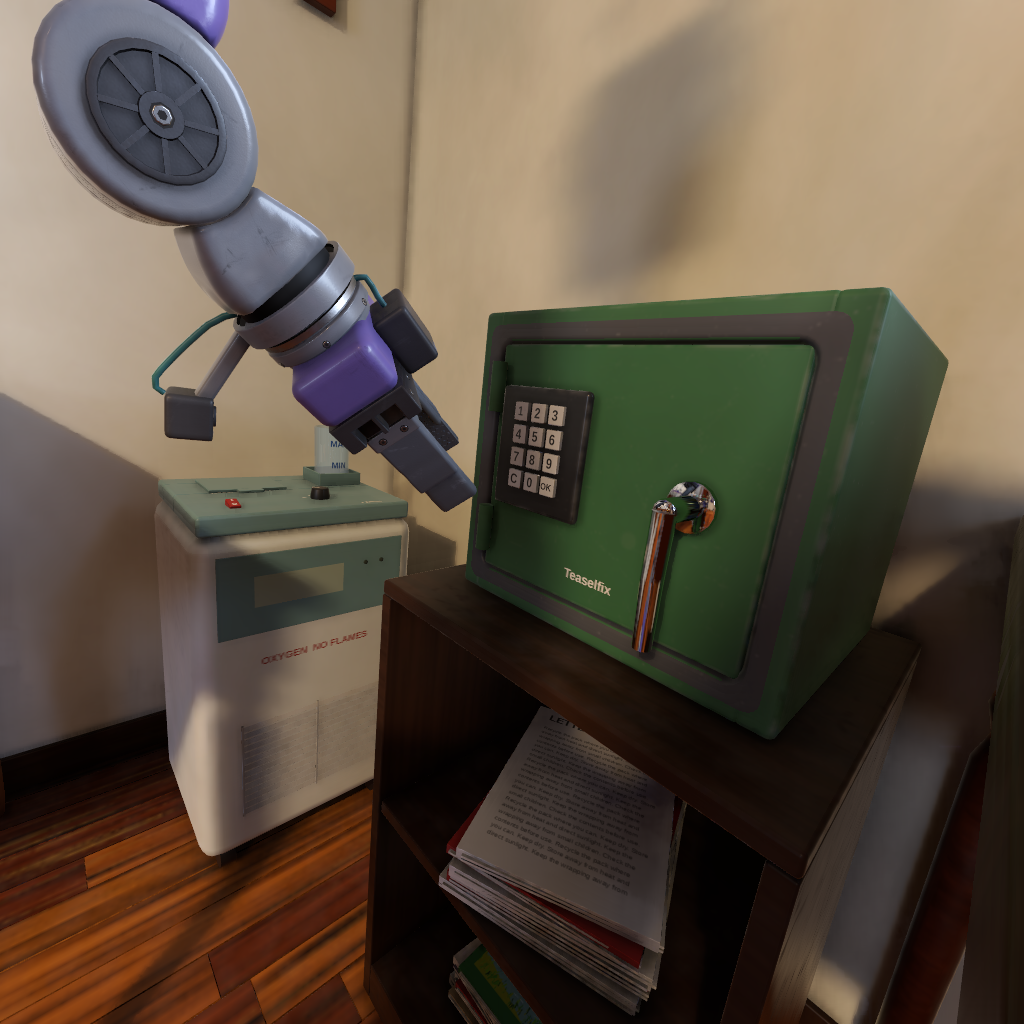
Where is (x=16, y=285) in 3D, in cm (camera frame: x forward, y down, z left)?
(79.6, -36.8, 80.6)

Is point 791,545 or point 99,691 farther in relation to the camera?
point 99,691

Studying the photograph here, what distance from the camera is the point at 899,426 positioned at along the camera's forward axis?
0.384 meters

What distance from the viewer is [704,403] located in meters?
0.357

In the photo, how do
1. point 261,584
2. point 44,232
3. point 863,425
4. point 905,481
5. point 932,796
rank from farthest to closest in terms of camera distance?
point 44,232 → point 261,584 → point 932,796 → point 905,481 → point 863,425

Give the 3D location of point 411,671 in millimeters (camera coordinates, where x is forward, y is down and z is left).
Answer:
(597, 195, 123)

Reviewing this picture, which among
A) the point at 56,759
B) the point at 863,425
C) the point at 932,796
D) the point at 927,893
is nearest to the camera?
the point at 863,425

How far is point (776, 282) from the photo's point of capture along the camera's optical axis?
2.080 ft

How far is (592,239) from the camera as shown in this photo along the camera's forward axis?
0.830 m

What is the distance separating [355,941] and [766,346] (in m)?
0.972

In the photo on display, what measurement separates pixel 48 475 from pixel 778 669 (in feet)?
3.807

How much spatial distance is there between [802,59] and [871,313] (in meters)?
0.555

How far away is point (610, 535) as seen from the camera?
42.7 cm

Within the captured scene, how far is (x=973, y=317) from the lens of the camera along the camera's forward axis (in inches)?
19.90

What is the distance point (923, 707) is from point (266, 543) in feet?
2.881

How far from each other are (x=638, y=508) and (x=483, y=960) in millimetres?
645

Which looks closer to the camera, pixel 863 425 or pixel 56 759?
pixel 863 425

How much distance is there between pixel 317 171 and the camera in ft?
3.459

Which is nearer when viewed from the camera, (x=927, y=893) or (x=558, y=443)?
(x=558, y=443)

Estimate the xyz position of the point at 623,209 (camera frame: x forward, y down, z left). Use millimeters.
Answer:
(784, -485, -179)

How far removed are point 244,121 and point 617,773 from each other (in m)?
0.683

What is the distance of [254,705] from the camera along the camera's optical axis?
78.2 centimetres

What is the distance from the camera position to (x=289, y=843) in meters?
0.898
